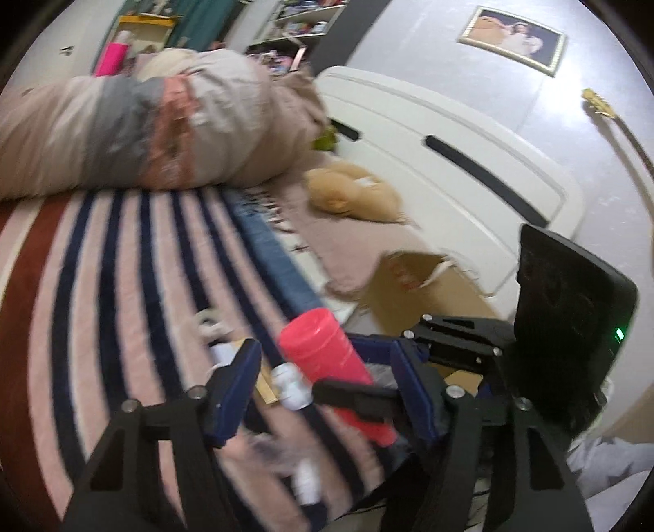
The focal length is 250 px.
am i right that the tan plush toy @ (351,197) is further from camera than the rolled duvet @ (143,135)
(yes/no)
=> yes
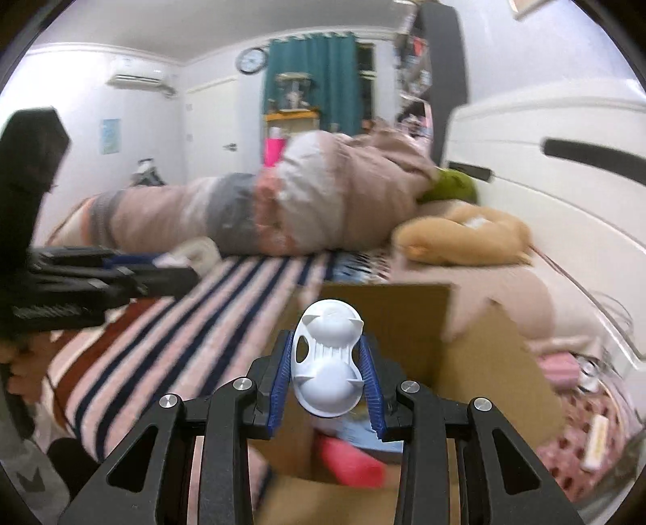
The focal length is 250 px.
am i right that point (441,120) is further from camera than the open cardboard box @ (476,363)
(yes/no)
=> yes
